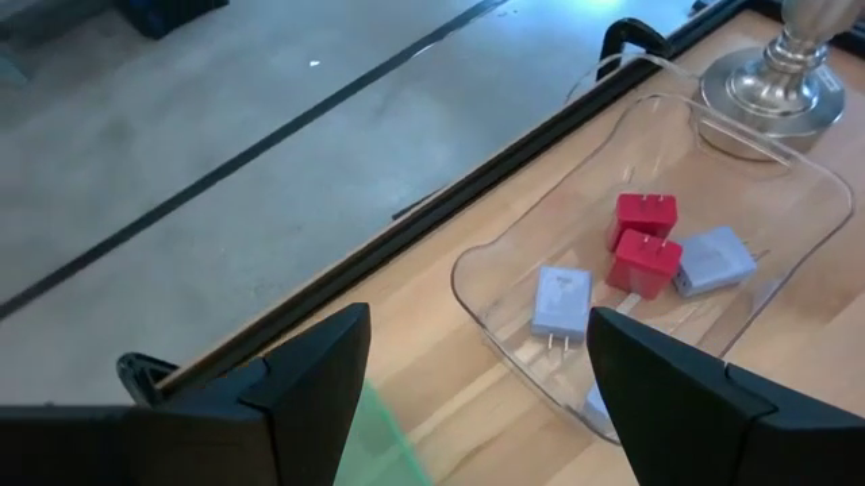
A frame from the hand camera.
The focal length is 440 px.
**Question:** Tell me the distance between the camera and the red block at x=644, y=270. Tell me briefly.
**Answer:** 35 cm.

**Question:** What is the lateral distance, with direction, from the gripper tips to the red block at x=644, y=270? Answer in a sentence.
**Answer:** I'd say 16 cm right.

